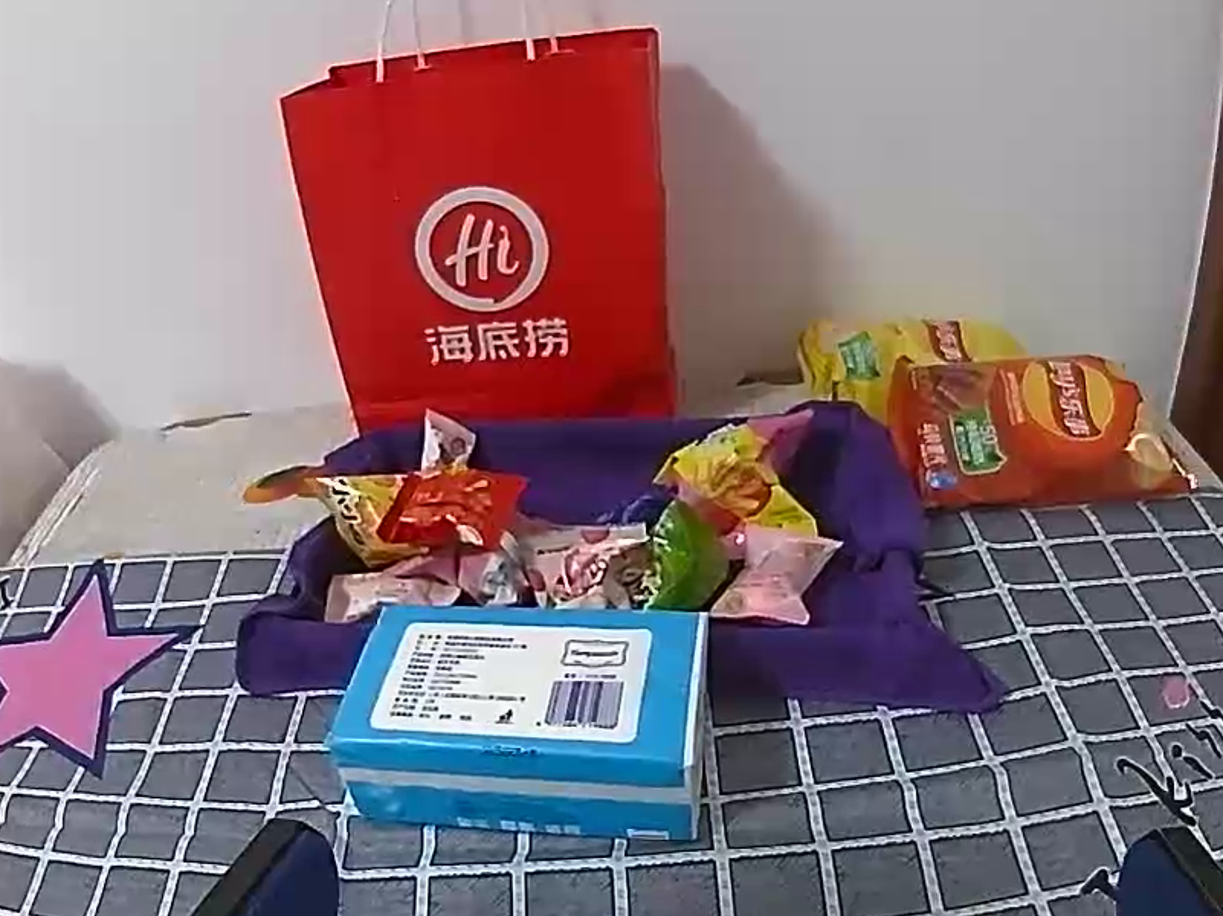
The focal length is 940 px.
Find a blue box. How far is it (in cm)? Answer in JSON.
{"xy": [561, 721], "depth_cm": 37.2}
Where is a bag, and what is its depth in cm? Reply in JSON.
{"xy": [484, 203], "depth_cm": 52.5}
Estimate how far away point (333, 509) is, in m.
0.503
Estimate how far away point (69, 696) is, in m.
0.455
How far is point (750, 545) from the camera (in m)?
0.527
